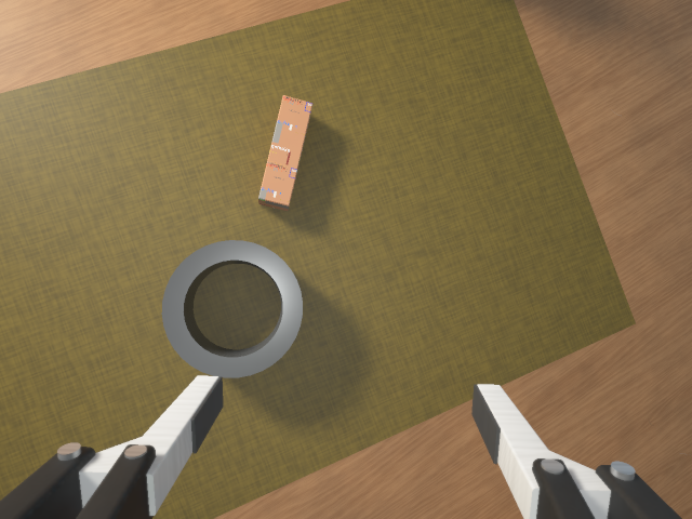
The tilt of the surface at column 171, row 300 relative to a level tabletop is 0 degrees.
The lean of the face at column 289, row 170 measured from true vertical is 90 degrees.
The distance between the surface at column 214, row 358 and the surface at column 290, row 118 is 21.0 cm.
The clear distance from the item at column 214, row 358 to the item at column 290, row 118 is 4.0 cm.
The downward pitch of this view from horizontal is 80 degrees.
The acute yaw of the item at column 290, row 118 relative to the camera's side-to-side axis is 78 degrees.
